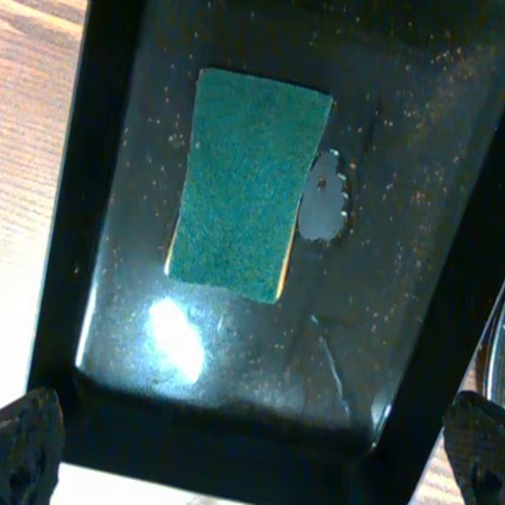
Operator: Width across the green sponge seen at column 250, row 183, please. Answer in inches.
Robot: 1.8 inches
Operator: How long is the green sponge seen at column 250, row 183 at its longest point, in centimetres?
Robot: 8.9 centimetres
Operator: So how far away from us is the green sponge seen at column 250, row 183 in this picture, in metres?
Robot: 0.190 metres
